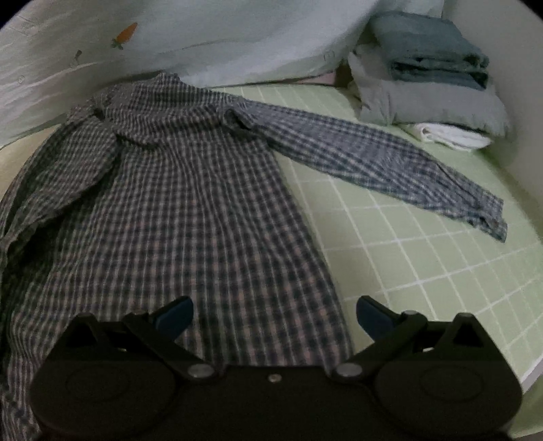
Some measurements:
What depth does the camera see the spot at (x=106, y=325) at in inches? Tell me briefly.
It's about 2.7 inches away.
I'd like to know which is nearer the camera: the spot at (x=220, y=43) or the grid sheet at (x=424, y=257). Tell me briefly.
The grid sheet is closer.
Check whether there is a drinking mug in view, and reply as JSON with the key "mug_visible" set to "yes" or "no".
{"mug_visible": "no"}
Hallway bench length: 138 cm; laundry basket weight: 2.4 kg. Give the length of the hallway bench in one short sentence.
The hallway bench is 138 cm long.
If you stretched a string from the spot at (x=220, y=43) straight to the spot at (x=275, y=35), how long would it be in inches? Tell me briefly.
Just about 4.2 inches.
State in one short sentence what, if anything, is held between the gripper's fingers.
The gripper isn't holding anything between its fingers.
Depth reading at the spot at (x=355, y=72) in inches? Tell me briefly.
It's 15.8 inches away.
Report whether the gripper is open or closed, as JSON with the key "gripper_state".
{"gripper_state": "open"}
